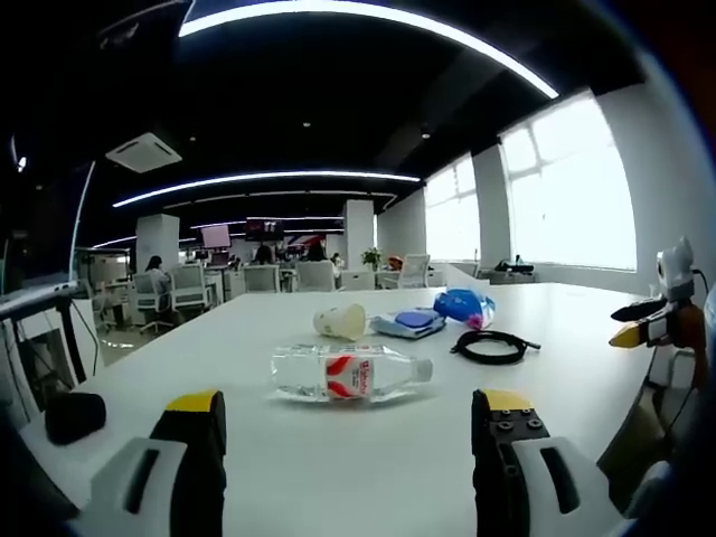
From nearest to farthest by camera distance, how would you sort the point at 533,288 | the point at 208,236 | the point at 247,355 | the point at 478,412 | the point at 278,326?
the point at 478,412
the point at 247,355
the point at 278,326
the point at 533,288
the point at 208,236

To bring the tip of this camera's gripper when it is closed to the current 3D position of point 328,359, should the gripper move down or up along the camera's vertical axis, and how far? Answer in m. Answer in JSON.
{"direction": "down", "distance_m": 0.027}

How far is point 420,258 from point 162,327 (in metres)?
4.127

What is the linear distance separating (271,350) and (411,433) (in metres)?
0.295

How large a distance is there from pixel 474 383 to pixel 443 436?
116 mm

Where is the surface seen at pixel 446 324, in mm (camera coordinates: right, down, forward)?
(226, 99, 534)

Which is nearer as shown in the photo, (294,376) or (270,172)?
(294,376)

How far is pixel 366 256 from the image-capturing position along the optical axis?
173.50 inches

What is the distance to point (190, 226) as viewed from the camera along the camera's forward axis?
4916mm

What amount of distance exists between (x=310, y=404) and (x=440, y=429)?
0.140 meters

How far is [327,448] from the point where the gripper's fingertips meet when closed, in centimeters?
10.0

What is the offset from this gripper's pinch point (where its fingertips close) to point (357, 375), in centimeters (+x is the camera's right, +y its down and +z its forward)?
(0.6, 4.1, 10.0)

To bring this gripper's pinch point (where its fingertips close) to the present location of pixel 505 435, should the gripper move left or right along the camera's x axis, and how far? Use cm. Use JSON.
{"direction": "right", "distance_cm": 5.6}

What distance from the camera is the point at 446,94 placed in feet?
7.222

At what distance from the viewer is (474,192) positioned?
11.644ft

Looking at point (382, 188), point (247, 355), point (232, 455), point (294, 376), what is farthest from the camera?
point (382, 188)

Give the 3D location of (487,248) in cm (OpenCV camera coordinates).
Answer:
(210.6, -55.6, 326.3)

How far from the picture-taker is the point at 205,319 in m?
0.605

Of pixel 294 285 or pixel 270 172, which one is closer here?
pixel 294 285

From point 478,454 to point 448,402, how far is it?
18.4cm

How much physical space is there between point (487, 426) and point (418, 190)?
245.08 inches

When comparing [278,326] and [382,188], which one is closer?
[278,326]

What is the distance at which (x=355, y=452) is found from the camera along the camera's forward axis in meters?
0.159

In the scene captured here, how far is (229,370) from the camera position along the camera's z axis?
0.983 feet

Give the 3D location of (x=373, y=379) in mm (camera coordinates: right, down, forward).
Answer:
(19, 98, 227)

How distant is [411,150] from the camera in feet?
13.064

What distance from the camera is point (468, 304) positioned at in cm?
49.8
